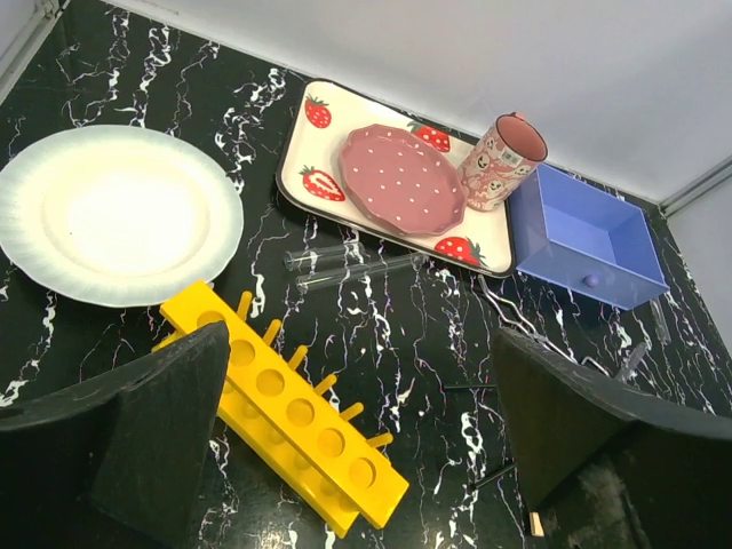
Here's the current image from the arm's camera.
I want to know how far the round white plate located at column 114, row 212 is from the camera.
approx. 0.436 m
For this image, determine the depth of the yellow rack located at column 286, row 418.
approx. 0.324 m
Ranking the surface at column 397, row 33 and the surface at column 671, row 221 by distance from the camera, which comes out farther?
the surface at column 671, row 221
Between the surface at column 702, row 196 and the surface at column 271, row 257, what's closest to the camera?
the surface at column 271, row 257
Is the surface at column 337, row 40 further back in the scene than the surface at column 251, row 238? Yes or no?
yes
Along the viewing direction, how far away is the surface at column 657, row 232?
approx. 0.886 m
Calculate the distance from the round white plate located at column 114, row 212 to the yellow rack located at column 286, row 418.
approx. 0.277 m
